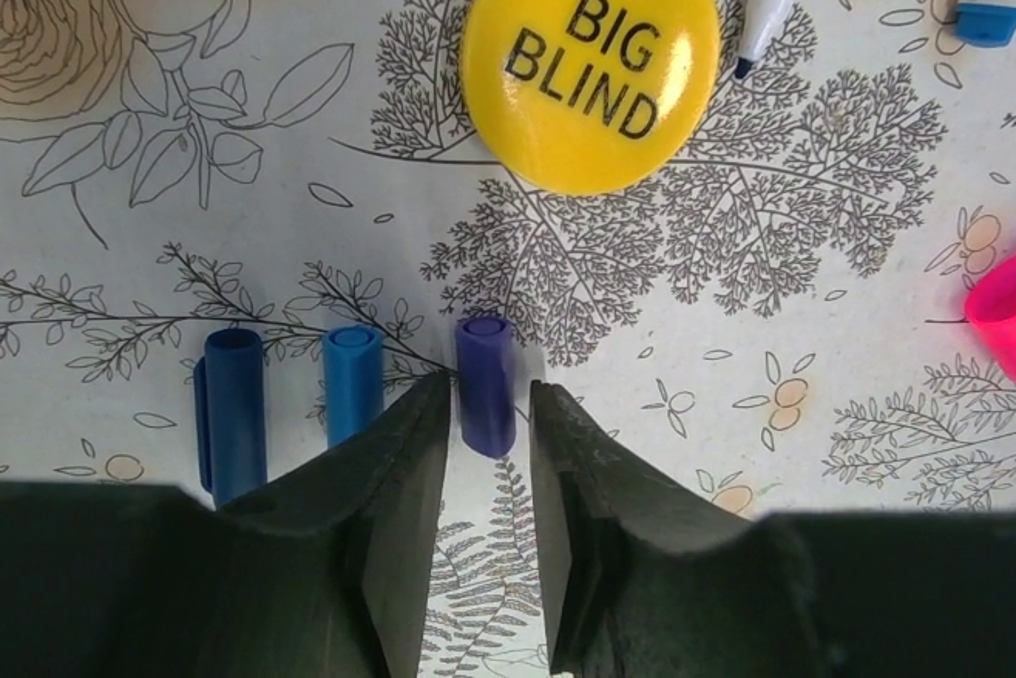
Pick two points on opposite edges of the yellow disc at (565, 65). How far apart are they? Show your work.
Physical size ≈ 4.9 cm
Opposite edges: (462, 65), (717, 65)
Apparent size = 717 - 462 = 255 px
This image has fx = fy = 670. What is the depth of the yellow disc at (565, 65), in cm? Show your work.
Depth = focal length * physical size / apparent size = 670 * 4.9 / 255 = 12.9 cm
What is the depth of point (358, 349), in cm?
13.6
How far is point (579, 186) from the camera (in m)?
0.132
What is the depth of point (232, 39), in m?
0.113
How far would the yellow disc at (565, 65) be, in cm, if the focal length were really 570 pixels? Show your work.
Depth = focal length * physical size / apparent size = 570 * 4.9 / 255 = 11.0 cm
